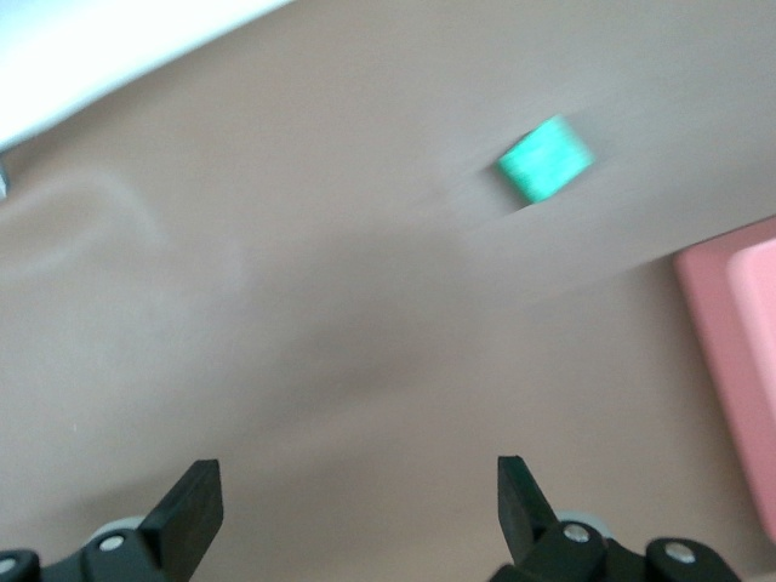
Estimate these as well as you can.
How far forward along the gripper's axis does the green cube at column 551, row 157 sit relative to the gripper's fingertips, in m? 0.228 m
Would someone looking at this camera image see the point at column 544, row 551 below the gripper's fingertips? yes
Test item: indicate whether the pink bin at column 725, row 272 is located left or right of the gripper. right
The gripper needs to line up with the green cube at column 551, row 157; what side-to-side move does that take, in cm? right: 14.1 cm
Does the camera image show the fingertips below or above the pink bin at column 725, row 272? below
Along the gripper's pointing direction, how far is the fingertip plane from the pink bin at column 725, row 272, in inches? 7.4 in
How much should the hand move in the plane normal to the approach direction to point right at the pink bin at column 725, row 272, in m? right: 0.262 m, up: 0.054 m
